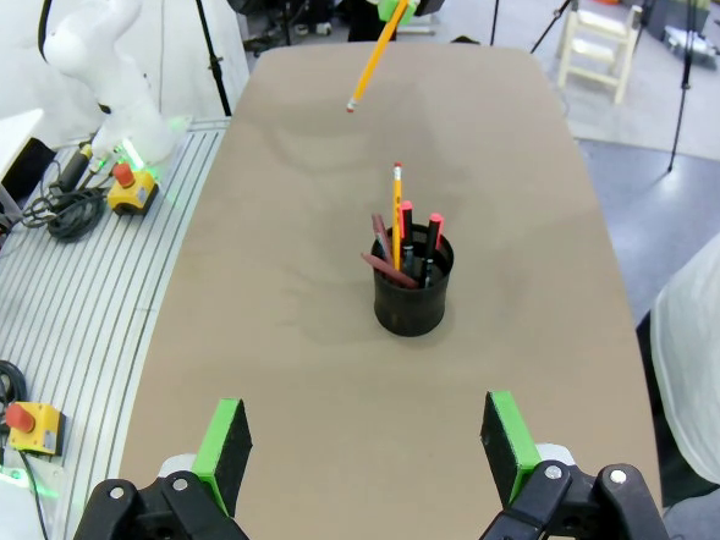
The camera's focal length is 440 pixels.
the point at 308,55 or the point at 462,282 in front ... the point at 462,282
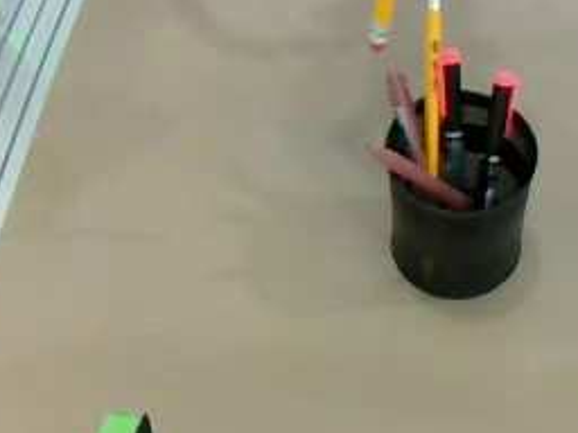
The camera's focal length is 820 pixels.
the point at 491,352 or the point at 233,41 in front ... the point at 491,352
